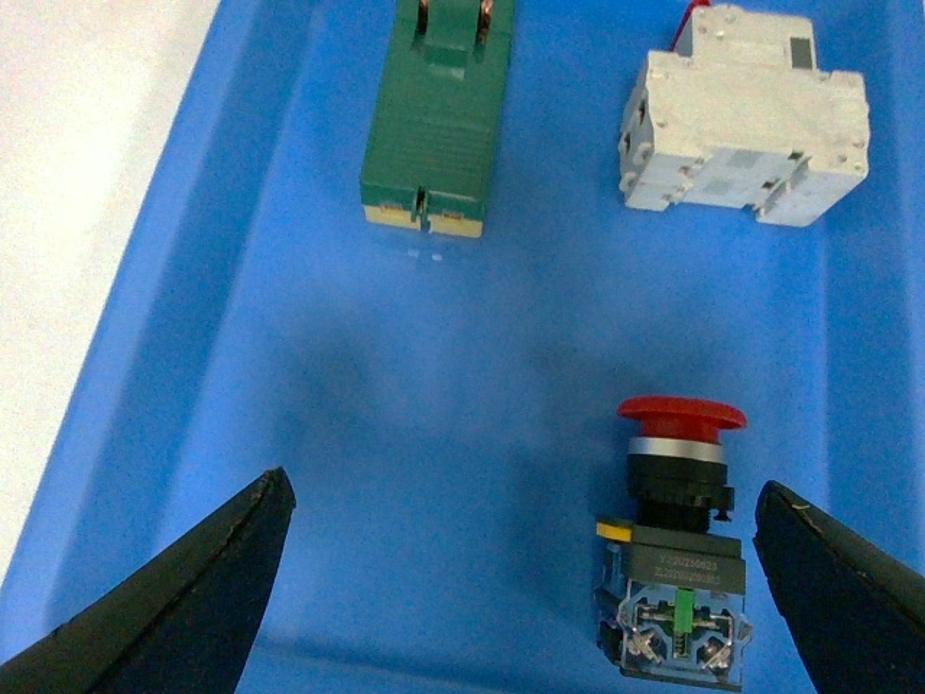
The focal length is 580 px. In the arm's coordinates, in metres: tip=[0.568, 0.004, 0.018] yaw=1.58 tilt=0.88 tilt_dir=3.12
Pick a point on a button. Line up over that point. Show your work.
Button: pixel (672, 550)
Going straight down, the gripper lands at: (472, 519)
Gap right in the picture ≈ 0.052 m
Gap up in the picture ≈ -0.009 m
Picture right, in the arm's axes = (cos(yaw), sin(yaw)) = (cos(1.58), sin(1.58)) = (-0.009, 1.000)
Picture up, in the arm's axes = (-sin(yaw), cos(yaw)) = (-1.000, -0.009)
Move = gap right × picture right + gap up × picture up = 0.052 × (-0.009, 1.000) + (-0.009) × (-1.000, -0.009) = (0.009, 0.052) m
Target = tip + move = (0.568, 0.004) + (0.009, 0.052) = (0.577, 0.056) m
Distance to move = √(0.009² + 0.052²) = 0.053 m
Lined up before the move (within 0.02 m)? 0.053 ≥ 0.02, so no
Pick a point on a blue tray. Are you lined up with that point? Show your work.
Blue tray: pixel (435, 407)
Going straight down, the gripper lands at: (472, 519)
Gap right in the picture ≈ -0.013 m
Gap up in the picture ≈ 0.037 m
Picture right, in the arm's axes = (cos(yaw), sin(yaw)) = (cos(1.58), sin(1.58)) = (-0.009, 1.000)
Picture up, in the arm's axes = (-sin(yaw), cos(yaw)) = (-1.000, -0.009)
Move = gap right × picture right + gap up × picture up = -0.013 × (-0.009, 1.000) + 0.037 × (-1.000, -0.009) = (-0.037, -0.013) m
Target = tip + move = (0.568, 0.004) + (-0.037, -0.013) = (0.531, -0.009) m
Distance to move = √((-0.037)² + (-0.013)²) = 0.039 m
Lined up (within 0.02 m)? 0.039 ≥ 0.02, so no
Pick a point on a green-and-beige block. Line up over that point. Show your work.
Green-and-beige block: pixel (435, 117)
Going straight down, the gripper lands at: (472, 519)
Gap right in the picture ≈ -0.017 m
Gap up in the picture ≈ 0.131 m
Picture right, in the arm's axes = (cos(yaw), sin(yaw)) = (cos(1.58), sin(1.58)) = (-0.009, 1.000)
Picture up, in the arm's axes = (-sin(yaw), cos(yaw)) = (-1.000, -0.009)
Move = gap right × picture right + gap up × picture up = -0.017 × (-0.009, 1.000) + 0.131 × (-1.000, -0.009) = (-0.131, -0.018) m
Target = tip + move = (0.568, 0.004) + (-0.131, -0.018) = (0.437, -0.014) m
Distance to move = √((-0.131)² + (-0.018)²) = 0.132 m
Lined up before the move (within 0.02 m)? 0.132 ≥ 0.02, so no
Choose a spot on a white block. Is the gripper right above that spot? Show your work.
White block: pixel (745, 138)
Going straight down, the gripper lands at: (472, 519)
Gap right in the picture ≈ 0.086 m
Gap up in the picture ≈ 0.119 m
Picture right, in the arm's axes = (cos(yaw), sin(yaw)) = (cos(1.58), sin(1.58)) = (-0.009, 1.000)
Picture up, in the arm's axes = (-sin(yaw), cos(yaw)) = (-1.000, -0.009)
Move = gap right × picture right + gap up × picture up = 0.086 × (-0.009, 1.000) + 0.119 × (-1.000, -0.009) = (-0.120, 0.085) m
Target = tip + move = (0.568, 0.004) + (-0.120, 0.085) = (0.448, 0.089) m
Distance to move = √((-0.120)² + 0.085²) = 0.147 m
Lined up (within 0.02 m)? 0.147 ≥ 0.02, so no
